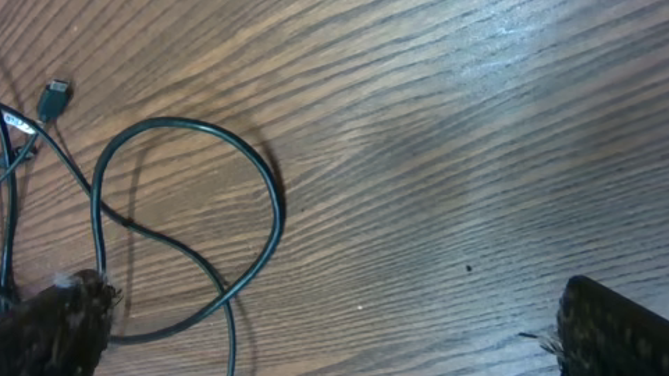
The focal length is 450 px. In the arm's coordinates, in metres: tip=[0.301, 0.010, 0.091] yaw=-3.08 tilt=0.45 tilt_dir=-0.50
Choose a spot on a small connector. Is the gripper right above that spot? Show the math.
Small connector: pixel (57, 92)
Spot straight below the gripper: (436, 172)
Error right in the image ≈ -0.226 m
Error up in the image ≈ 0.023 m
Image right, in the arm's axes = (cos(yaw), sin(yaw)) = (cos(-3.08), sin(-3.08)) = (-0.998, -0.062)
Image up, in the arm's axes = (-sin(yaw), cos(yaw)) = (0.062, -0.998)
Move = error right × image right + error up × image up = -0.226 × (-0.998, -0.062) + 0.023 × (0.062, -0.998) = (0.227, -0.009) m
Target = tip + move = (0.301, 0.010) + (0.227, -0.009) = (0.528, 0.001) m
Distance to move = √(0.227² + (-0.009)²) = 0.227 m
Lined up (within 0.02 m)? 0.227 ≥ 0.02, so no
